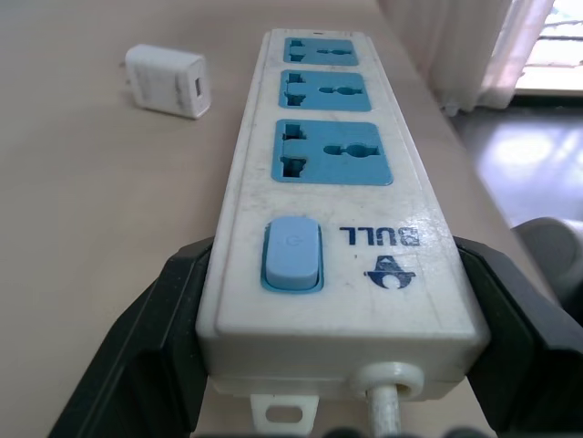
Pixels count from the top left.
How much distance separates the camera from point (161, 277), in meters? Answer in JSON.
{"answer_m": 0.07}
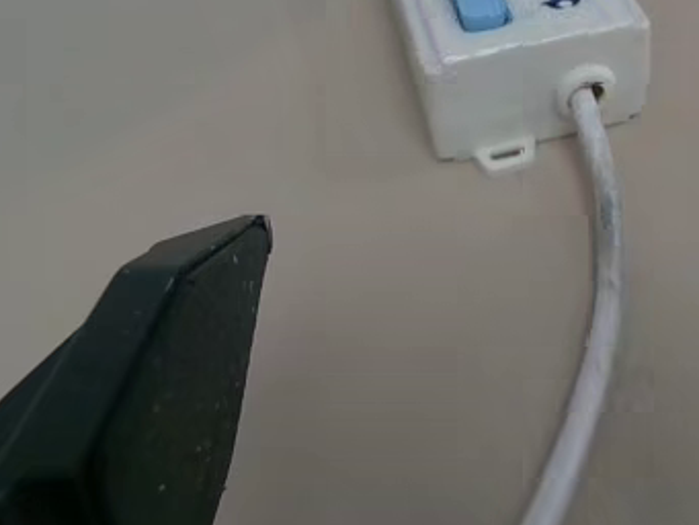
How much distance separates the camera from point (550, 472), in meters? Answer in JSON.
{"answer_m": 0.15}
